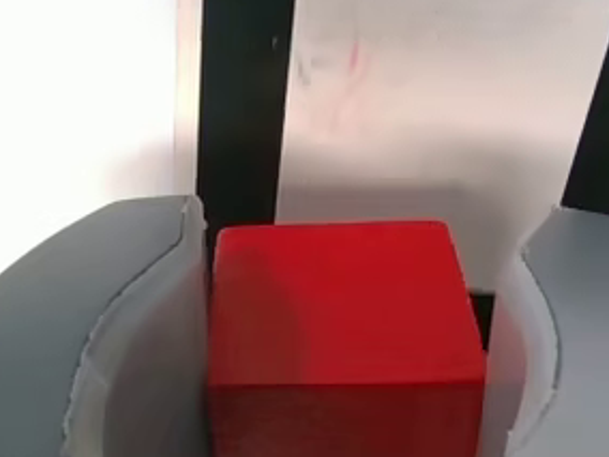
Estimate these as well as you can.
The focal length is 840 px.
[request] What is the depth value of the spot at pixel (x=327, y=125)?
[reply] 18.1 cm
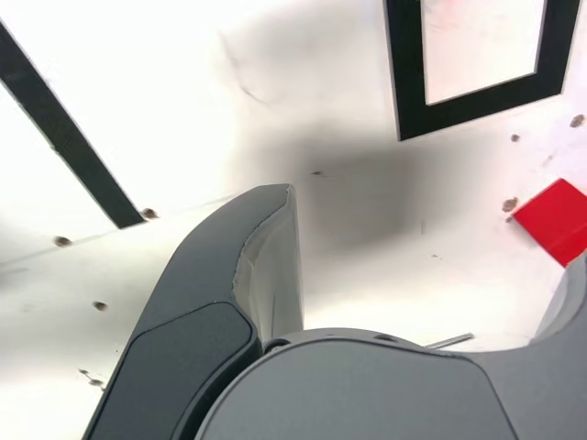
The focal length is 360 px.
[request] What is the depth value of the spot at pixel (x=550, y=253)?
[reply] 23.3 cm
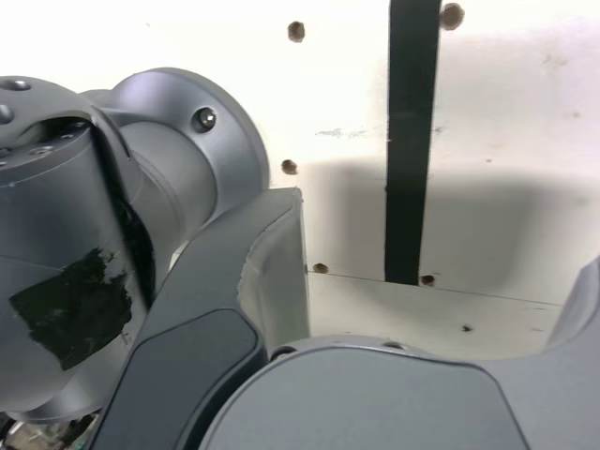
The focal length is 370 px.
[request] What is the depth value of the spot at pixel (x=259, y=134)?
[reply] 19.5 cm
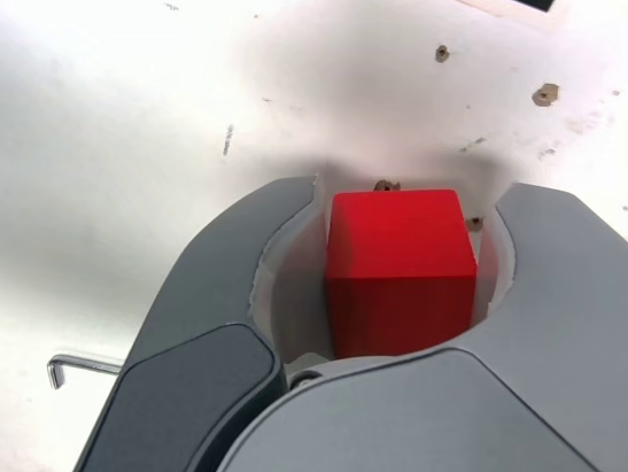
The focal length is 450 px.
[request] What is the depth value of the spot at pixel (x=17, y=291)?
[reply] 23.5 cm
